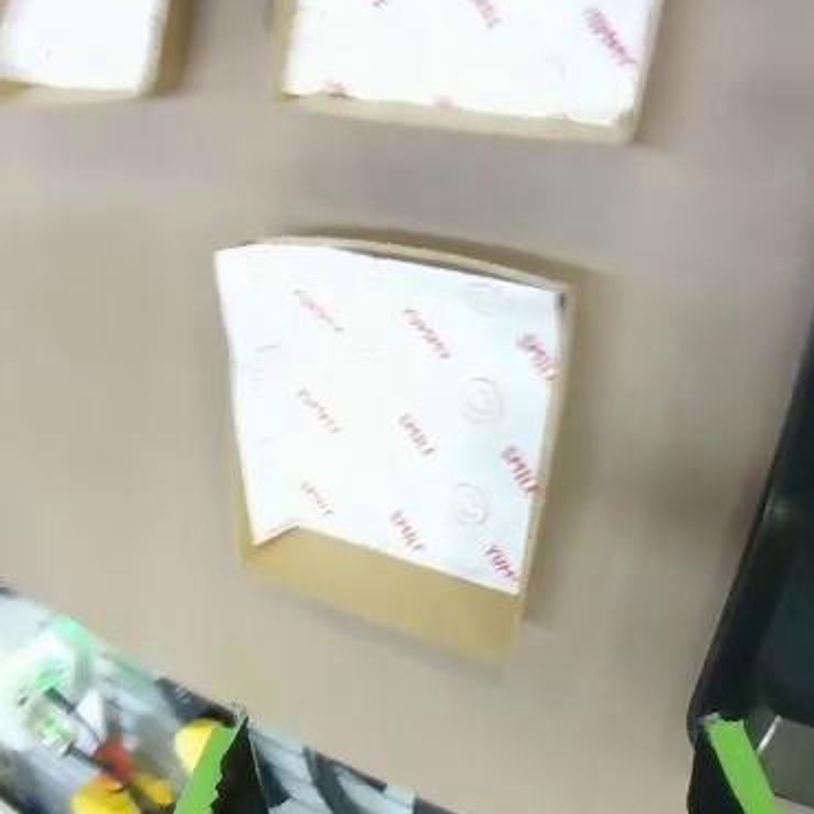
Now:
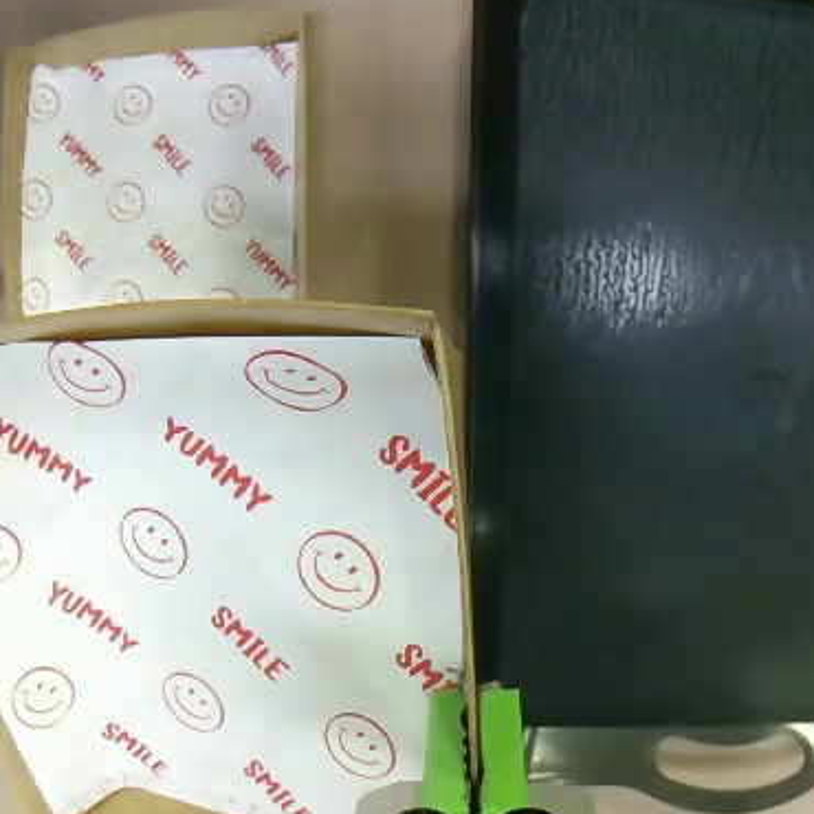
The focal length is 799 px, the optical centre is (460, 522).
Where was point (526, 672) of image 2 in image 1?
[801, 642]
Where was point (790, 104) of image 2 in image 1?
out of view
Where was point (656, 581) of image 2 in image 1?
out of view
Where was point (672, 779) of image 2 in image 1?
out of view
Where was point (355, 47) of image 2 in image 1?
out of view
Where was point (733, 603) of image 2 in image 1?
out of view
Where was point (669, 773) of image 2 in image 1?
out of view
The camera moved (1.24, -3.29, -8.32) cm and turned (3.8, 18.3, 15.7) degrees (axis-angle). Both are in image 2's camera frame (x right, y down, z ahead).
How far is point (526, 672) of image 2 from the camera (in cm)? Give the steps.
In image 1: (801, 642)
Lens distortion: too large to triangulate
Depth by eye: about 38.5 cm
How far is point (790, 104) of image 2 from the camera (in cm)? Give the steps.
In image 1: out of view, so can't triangulate
Depth by eye: about 28.4 cm
